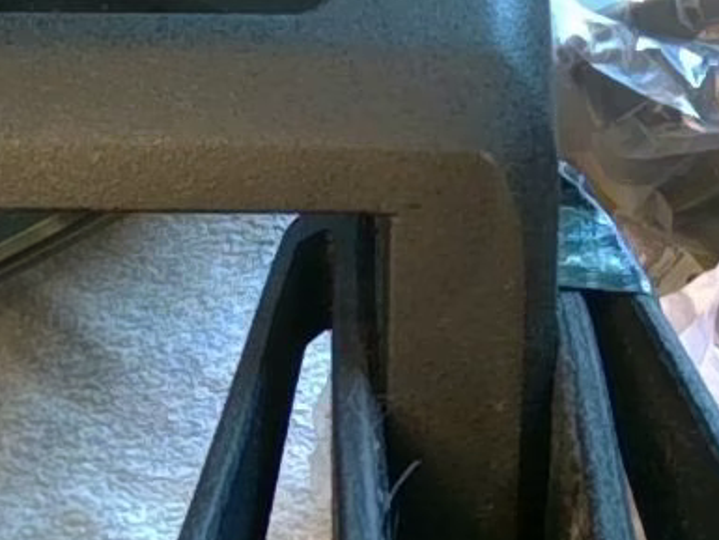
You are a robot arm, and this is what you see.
[INFO] estimated depth of point (419, 281): 9.8 cm
[INFO] point (133, 471) or point (253, 96) in front: point (253, 96)
[INFO] point (402, 352) depth from viewpoint: 9.9 cm
[INFO] point (439, 378) camera range: 10.0 cm
